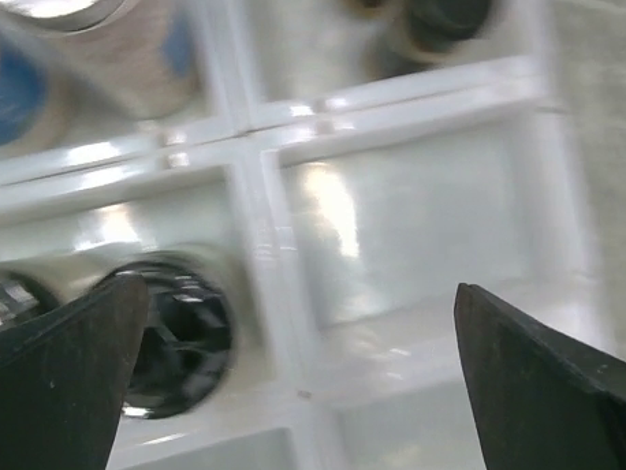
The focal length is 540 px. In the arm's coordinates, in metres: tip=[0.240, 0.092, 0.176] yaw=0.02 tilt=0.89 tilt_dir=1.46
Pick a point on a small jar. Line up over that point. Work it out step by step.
Small jar: pixel (450, 2)
Spot straight below the gripper: (278, 269)
Offset right in the image ~ 0.066 m
Offset up in the image ~ 0.111 m
Image right, in the arm's axes = (cos(yaw), sin(yaw)) = (cos(0.02), sin(0.02)) = (1.000, 0.020)
Image up, in the arm's axes = (-sin(yaw), cos(yaw)) = (-0.020, 1.000)
Move = offset right * image right + offset up * image up = 0.066 * (1.000, 0.020) + 0.111 * (-0.020, 1.000) = (0.064, 0.112) m
Target = tip + move = (0.240, 0.092) + (0.064, 0.112) = (0.304, 0.204) m
Length of the move = sqrt(0.064**2 + 0.112**2) = 0.129 m
Lined up before the move (within 0.02 m)? 0.129 >= 0.02, so no
